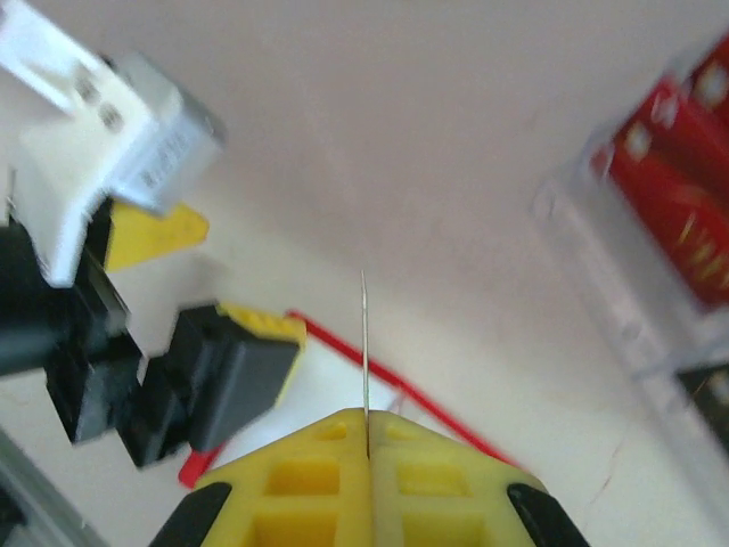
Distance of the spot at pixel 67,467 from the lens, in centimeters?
The spot at pixel 67,467 sits about 30.6 centimeters away.
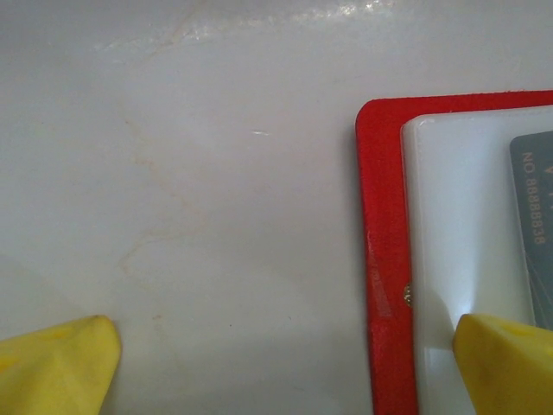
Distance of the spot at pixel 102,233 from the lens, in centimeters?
The spot at pixel 102,233 sits about 9.5 centimeters away.
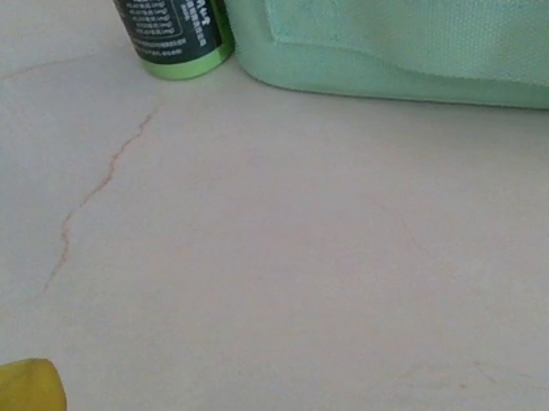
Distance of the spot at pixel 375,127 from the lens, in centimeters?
The spot at pixel 375,127 sits about 21.7 centimeters away.
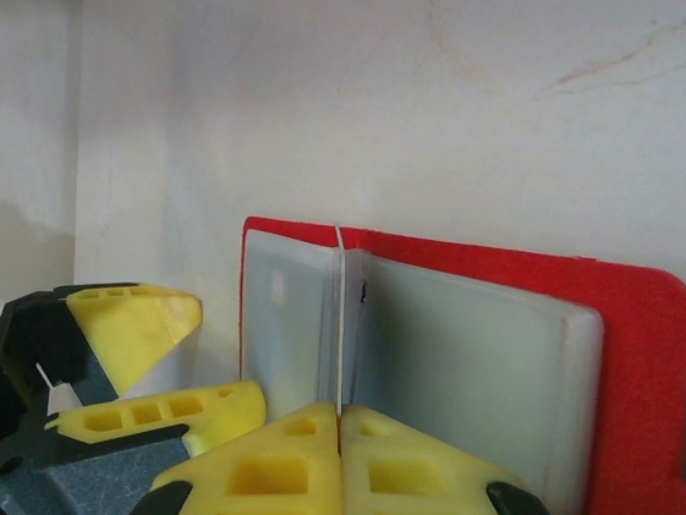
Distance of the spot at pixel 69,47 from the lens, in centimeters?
The spot at pixel 69,47 sits about 61.0 centimeters away.
